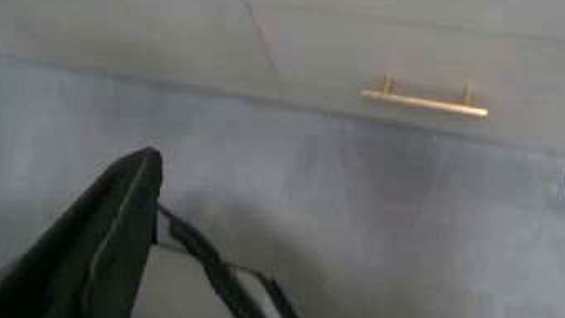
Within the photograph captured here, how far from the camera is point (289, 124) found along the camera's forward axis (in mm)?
817

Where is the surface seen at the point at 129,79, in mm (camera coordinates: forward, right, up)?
(923, -250, 130)

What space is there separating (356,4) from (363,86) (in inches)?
6.73

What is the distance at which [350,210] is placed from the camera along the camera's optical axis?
2.471ft

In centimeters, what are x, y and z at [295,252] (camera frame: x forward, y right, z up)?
(76.0, 1.9, -13.2)

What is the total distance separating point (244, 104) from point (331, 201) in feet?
0.693

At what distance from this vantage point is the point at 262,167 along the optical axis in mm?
811

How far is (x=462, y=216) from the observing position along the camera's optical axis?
0.704m

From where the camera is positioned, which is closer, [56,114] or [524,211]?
[524,211]

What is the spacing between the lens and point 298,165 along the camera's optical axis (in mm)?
795

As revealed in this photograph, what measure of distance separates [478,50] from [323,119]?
0.302m

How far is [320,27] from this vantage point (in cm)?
59.2

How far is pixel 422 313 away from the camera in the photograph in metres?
0.684

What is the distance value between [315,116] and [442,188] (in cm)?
21.6

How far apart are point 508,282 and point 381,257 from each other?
0.166 meters

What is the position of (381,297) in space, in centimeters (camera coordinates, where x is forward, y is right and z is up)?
(70.6, 13.2, -18.4)

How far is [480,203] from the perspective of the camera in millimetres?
702

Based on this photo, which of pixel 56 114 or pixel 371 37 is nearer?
pixel 371 37

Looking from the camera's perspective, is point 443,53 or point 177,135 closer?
point 443,53

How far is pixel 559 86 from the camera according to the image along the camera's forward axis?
1.821 feet

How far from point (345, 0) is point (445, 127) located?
0.281 metres
